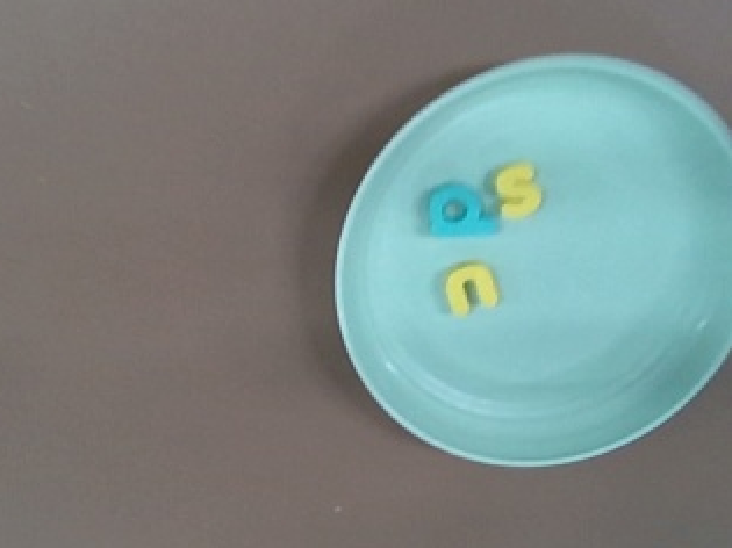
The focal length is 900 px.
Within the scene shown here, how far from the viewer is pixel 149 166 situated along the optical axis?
412 mm

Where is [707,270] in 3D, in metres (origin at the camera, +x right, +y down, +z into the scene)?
(0.164, -0.001, 0.439)

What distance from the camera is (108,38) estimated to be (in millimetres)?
393

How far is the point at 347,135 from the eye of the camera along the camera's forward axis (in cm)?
41.5

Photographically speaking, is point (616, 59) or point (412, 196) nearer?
point (616, 59)

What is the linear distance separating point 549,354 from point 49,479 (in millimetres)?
266

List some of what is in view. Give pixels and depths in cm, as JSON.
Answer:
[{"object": "green plate", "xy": [670, 368], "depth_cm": 45.2}]

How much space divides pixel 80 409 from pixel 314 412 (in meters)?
0.120

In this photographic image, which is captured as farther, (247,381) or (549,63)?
(247,381)

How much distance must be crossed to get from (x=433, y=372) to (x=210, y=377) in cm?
11.2

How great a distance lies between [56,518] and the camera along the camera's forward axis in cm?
47.0

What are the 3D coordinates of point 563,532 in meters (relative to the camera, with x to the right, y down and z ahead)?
(0.108, 0.143, 0.496)

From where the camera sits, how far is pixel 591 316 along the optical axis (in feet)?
1.475

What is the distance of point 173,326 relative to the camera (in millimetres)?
439

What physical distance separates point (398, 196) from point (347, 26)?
7.9cm

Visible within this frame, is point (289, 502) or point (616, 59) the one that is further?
point (289, 502)

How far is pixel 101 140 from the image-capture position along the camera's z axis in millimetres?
407

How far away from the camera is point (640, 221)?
43.5 cm
